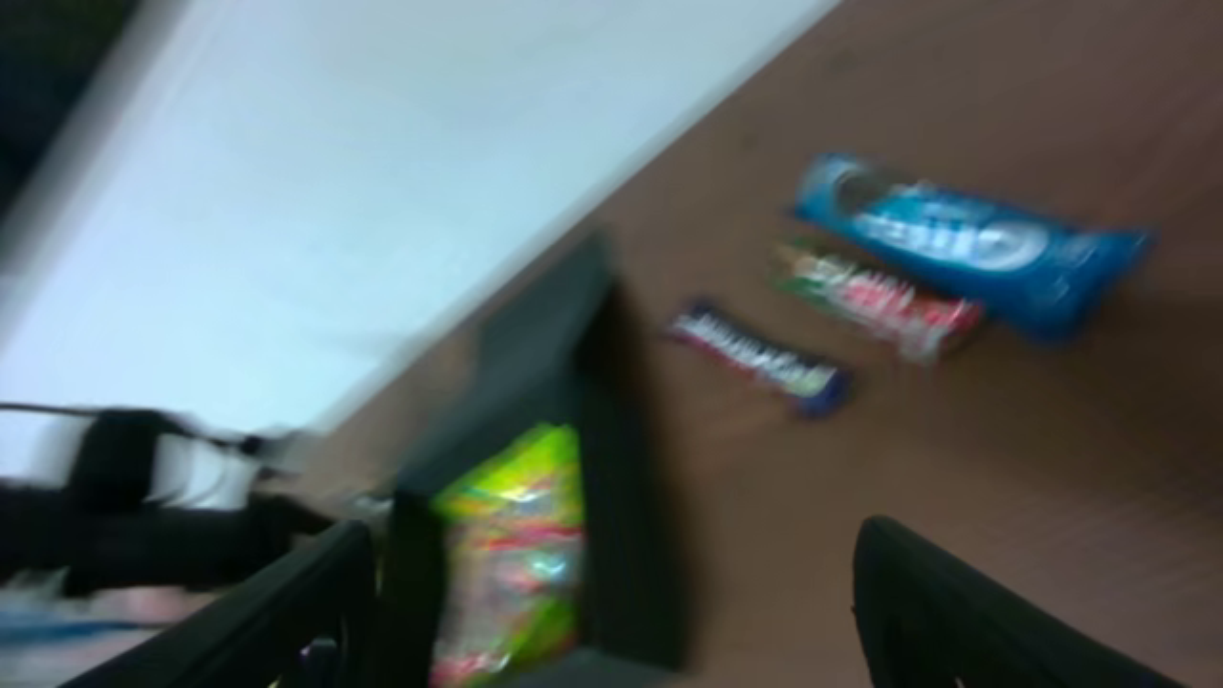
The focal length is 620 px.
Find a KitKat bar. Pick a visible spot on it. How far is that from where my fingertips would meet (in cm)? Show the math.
Where the fingertips would meet: at (604, 569), depth ≈ 9.5 cm
KitKat bar: at (923, 322), depth ≈ 30.2 cm
Forward = object depth - fingertip depth = 30.2 - 9.5 = 20.7 cm
Right of the fingertips ≈ 15.6 cm
Down from the fingertips ≈ -4.4 cm
Distance = sqrt(forward^2 + right^2 + down^2) = sqrt(20.7^2 + 15.6^2 + (-4.4)^2) = 26.3 cm
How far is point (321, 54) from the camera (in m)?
0.539
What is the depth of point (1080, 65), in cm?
33.9
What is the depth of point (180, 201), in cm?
61.6
